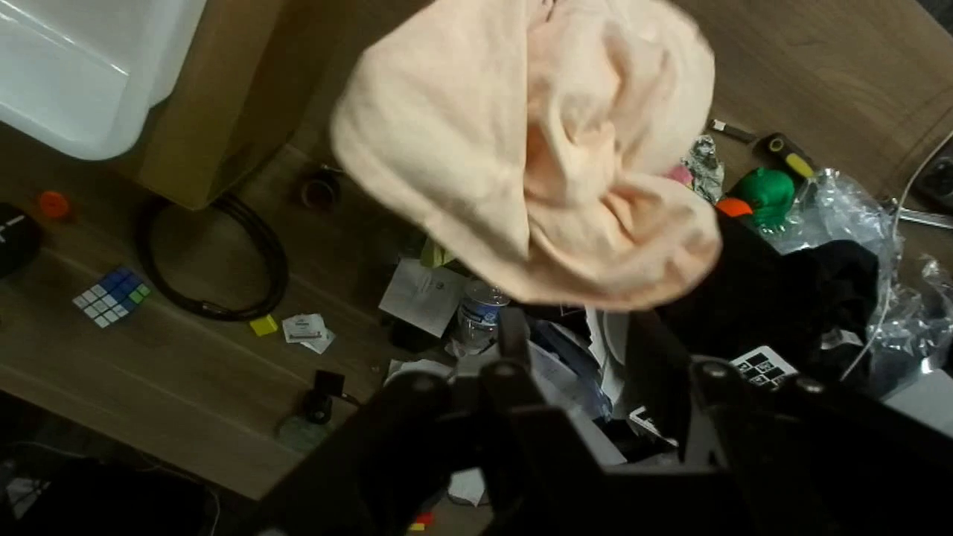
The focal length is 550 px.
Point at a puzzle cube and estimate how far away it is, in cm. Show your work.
Location: (114, 296)
Edge pixels: (100, 281), (126, 315)
Apparent size = √((126 - 100)² + (315 - 281)²) = 43 px
Actual size ≈ 5.9 cm
Distance from the camera = focal length · actual size / apparent size = 550 · 5.9 / 43 = 75.5 cm
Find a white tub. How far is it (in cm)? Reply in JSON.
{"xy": [91, 50], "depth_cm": 40.4}
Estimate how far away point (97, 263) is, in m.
0.818
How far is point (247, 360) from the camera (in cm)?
90.1
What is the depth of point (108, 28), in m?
0.399
